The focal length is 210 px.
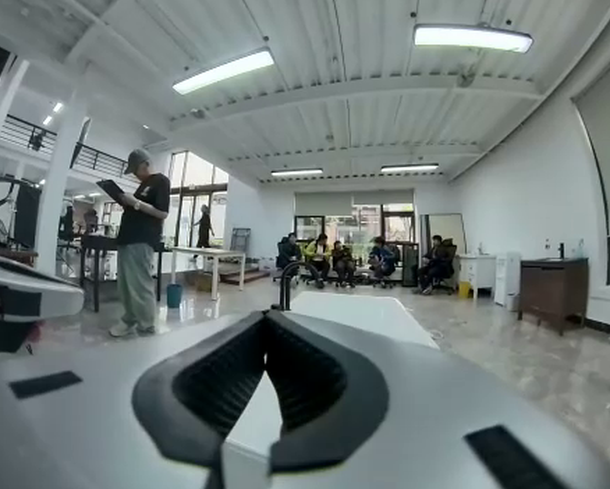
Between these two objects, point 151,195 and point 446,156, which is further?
point 446,156

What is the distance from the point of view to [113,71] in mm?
1448

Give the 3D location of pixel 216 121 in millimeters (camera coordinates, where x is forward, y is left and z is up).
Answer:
(2749, 1352, 1929)

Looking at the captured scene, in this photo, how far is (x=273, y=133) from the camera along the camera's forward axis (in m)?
3.588

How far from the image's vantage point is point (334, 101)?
8.810 feet

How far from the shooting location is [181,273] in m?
3.853

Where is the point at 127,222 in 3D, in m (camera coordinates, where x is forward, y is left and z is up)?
(1.360, 1.463, 0.140)

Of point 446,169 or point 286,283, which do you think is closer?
point 286,283

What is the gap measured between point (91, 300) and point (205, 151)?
3588mm

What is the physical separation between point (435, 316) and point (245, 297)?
10.290ft

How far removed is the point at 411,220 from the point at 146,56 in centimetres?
625.5

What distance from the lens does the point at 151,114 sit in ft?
7.930

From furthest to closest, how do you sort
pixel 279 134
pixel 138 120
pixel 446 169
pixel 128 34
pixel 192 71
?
pixel 446 169
pixel 279 134
pixel 138 120
pixel 192 71
pixel 128 34

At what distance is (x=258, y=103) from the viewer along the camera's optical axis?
2.499 metres

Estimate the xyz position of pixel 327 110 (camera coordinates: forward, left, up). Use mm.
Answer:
(2925, -433, 2069)

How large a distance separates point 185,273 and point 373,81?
4.624 metres

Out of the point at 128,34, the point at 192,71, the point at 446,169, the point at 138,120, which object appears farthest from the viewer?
the point at 446,169

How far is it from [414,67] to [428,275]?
13.935 ft

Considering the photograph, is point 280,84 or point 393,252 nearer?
point 280,84

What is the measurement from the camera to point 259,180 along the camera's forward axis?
5701 millimetres

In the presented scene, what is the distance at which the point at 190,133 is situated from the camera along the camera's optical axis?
3282 mm

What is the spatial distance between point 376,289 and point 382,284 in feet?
1.256

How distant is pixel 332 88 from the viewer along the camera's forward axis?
227.5cm
